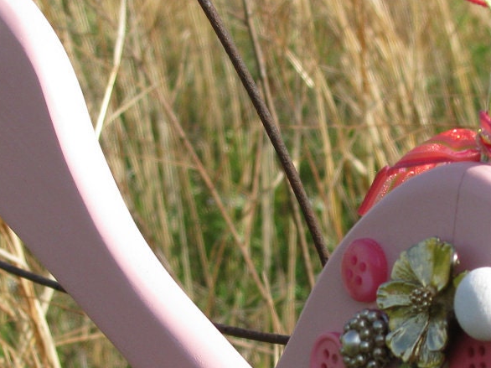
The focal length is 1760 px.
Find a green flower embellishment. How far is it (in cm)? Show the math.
Position in the image: (420, 304)
Opposite edges: (415, 365), (425, 239)
Size in pixels = √((425 - 415)² + (365 - 239)²) = 126 px
True size ≈ 3.5 cm
Depth = focal length · true size / size in pixels = 1760 · 3.5 / 126 = 48.9 cm
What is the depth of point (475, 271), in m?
0.471
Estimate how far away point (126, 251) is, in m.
0.567
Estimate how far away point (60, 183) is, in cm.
57.7
